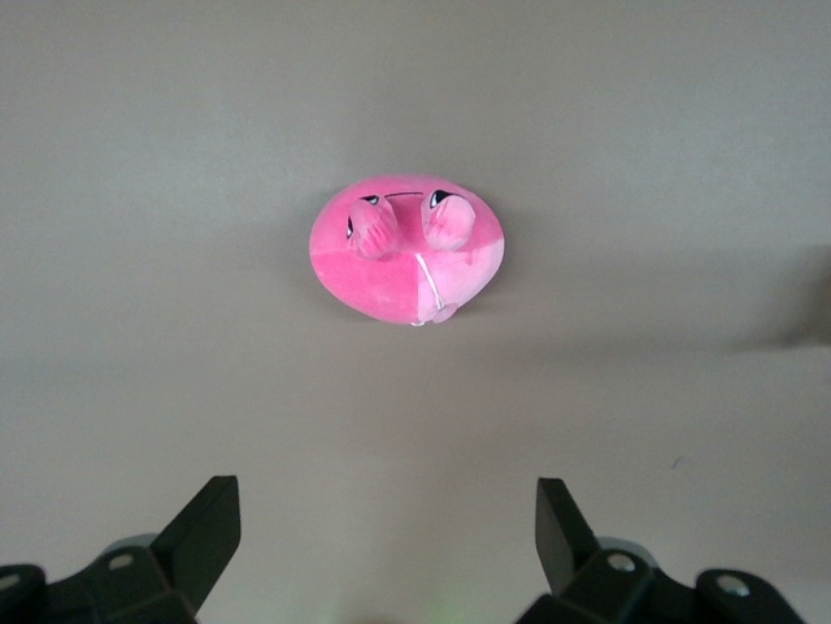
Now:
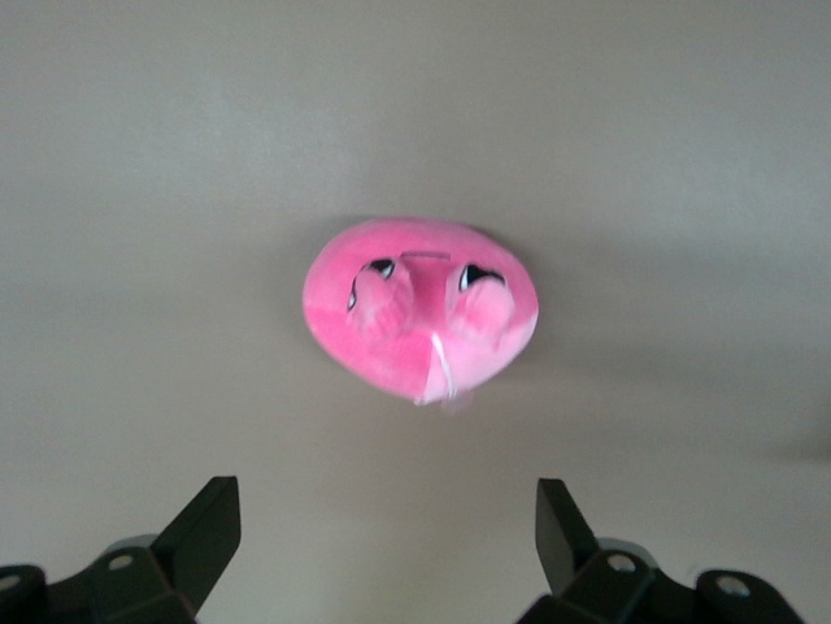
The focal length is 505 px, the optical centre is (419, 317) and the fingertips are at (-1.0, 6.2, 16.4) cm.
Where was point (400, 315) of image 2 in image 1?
[387, 232]
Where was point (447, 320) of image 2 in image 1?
[425, 236]
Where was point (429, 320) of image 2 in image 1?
[412, 242]
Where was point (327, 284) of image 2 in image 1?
[328, 232]
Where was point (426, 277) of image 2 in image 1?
[405, 209]
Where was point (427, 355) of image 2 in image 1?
[415, 272]
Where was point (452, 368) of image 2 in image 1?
[437, 284]
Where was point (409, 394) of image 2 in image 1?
[406, 316]
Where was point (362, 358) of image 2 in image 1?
[364, 288]
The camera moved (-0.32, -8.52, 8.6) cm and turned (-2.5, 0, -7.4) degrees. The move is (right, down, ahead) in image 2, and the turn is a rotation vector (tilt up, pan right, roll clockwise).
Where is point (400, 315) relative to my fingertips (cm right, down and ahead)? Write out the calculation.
Same point in image 1: (387, 232)
Lens distortion: small
Corrected for the turn = (387, 232) rotated by (2.5, 0, 7.4) degrees = (399, 206)
Parallax in y = 206 - 315 = -109 px
Pixels from centre = 206 - 317 = -111 px
Depth = (focal length · move down - pixels from centre · move ahead) / parallax = (505 · (-8.52) - (-111) · 8.6) / (-109) = (-4302.6 - (-954.6)) / (-109) = -3348 / (-109) = 30.7 cm
Right of the camera = (x - centre x) · depth / focal length = (400 - 419) · 30.7 / 505 = -1.2 cm
Down from the camera = (y - centre y) · depth / focal length = (315 - 317) · 30.7 / 505 = -0.1 cm
From the fingertips = (right, down, depth) - fingertips = (-1.2, -0.1, 30.7) - (-1.0, 6.2, 16.4) = (-0.2, -6.3, 14.3) cm
Is that point where the fingertips would close? no
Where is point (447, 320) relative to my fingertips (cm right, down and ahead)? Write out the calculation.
Same point in image 1: (425, 236)
Lens distortion: small
Corrected for the turn = (425, 236) rotated by (2.5, 0, 7.4) degrees = (437, 215)
Parallax in y = 215 - 320 = -105 px
Pixels from centre = 215 - 317 = -102 px
Depth = (focal length · move down - pixels from centre · move ahead) / parallax = (505 · (-8.52) - (-102) · 8.6) / (-105) = (-4302.6 - (-877.2)) / (-105) = -3425.4 / (-105) = 32.6 cm
Right of the camera = (x - centre x) · depth / focal length = (447 - 419) · 32.6 / 505 = 1.8 cm
Down from the camera = (y - centre y) · depth / focal length = (320 - 317) · 32.6 / 505 = 0.2 cm
From the fingertips = (right, down, depth) - fingertips = (1.8, 0.2, 32.6) - (-1.0, 6.2, 16.4) = (2.8, -6.0, 16.2) cm
Is that point where the fingertips would close? no
